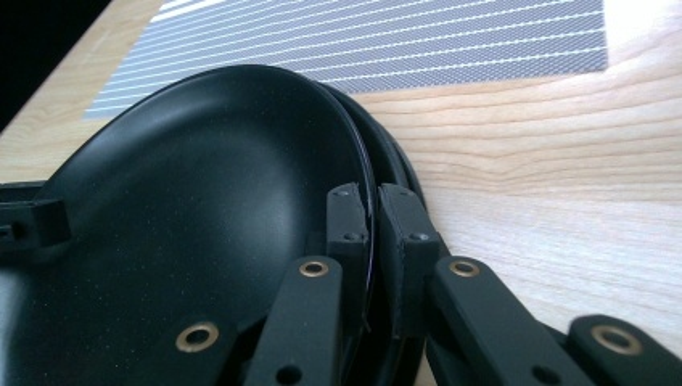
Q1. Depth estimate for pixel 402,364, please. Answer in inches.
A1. ~3.4 inches.

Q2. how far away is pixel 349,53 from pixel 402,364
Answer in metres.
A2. ~0.201 metres.

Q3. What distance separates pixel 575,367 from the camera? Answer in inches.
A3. ~1.8 inches.

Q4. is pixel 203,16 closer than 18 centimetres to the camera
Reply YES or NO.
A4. NO.

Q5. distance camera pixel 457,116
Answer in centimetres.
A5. ~17.4 centimetres.

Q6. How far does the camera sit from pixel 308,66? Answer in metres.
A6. ~0.246 metres.

